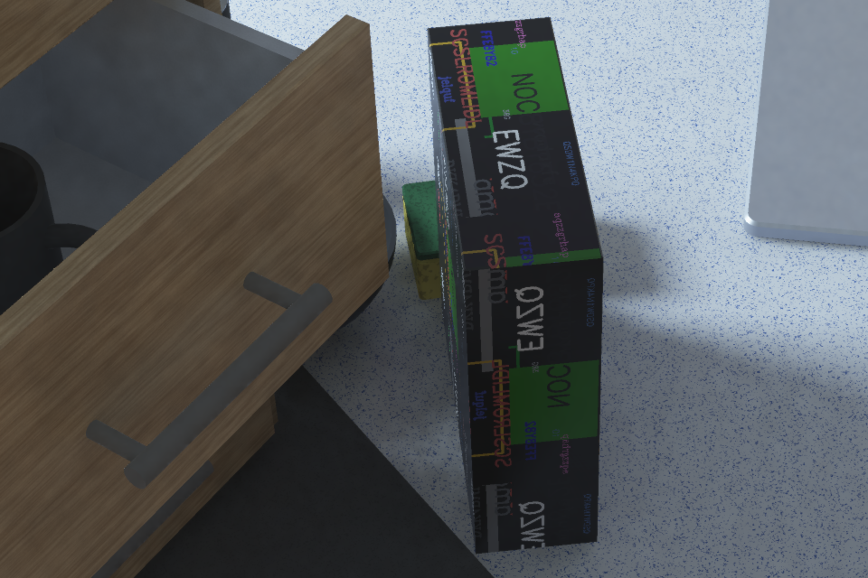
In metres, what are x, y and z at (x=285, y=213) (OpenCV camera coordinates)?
(-0.062, -0.031, 0.878)

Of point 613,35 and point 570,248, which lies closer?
point 570,248

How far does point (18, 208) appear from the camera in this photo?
915mm

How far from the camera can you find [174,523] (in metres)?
1.077

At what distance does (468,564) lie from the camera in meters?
1.078

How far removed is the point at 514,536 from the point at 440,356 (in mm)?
144

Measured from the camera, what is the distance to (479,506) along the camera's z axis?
1.057m

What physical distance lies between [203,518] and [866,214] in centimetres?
42.6

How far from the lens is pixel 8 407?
768 mm

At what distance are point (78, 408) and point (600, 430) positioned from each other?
1.327ft

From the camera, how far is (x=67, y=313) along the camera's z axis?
775 mm

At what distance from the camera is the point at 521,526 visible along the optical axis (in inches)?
42.18

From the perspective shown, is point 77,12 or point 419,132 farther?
point 419,132

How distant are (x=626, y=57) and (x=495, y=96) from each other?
0.358m

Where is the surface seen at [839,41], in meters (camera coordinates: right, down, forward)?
(0.258, -0.157, 1.349)

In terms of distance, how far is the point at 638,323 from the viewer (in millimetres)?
1196

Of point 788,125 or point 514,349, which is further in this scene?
point 788,125
